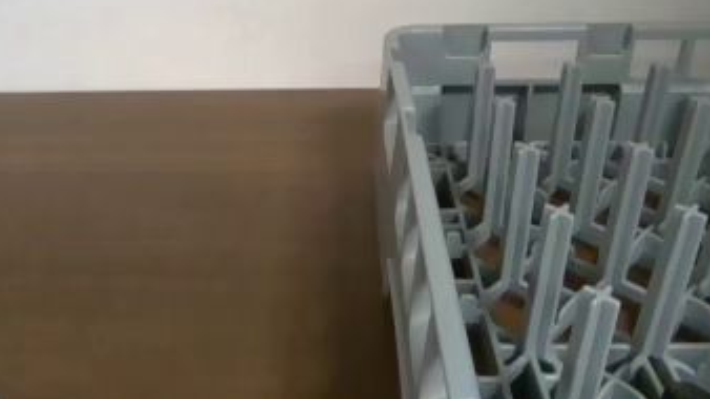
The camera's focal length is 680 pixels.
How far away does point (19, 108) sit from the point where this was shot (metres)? Maybe 0.587 m.
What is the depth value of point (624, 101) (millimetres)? Roughly 477 mm from the viewpoint.
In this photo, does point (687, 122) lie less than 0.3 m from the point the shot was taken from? No
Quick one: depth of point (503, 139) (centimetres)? Maybe 41.5 cm.
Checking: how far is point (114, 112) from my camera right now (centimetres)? I'd estimate 58.3 cm.
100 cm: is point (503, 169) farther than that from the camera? No
